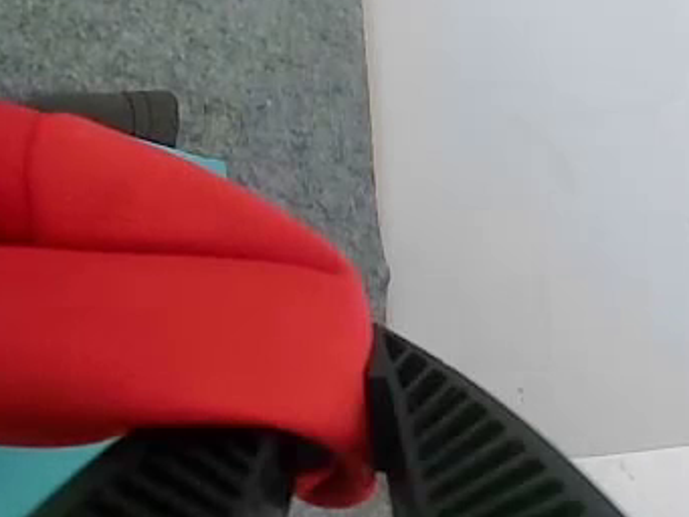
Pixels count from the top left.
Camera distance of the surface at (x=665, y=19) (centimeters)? About 43.1 centimeters.
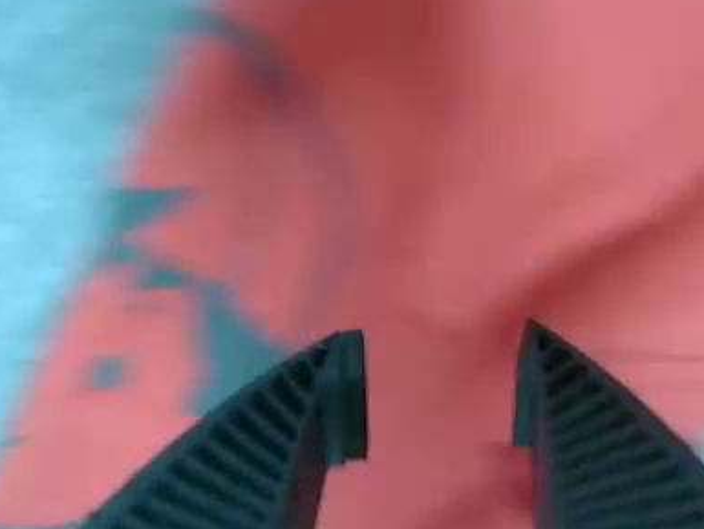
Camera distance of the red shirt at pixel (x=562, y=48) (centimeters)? About 17.7 centimeters.
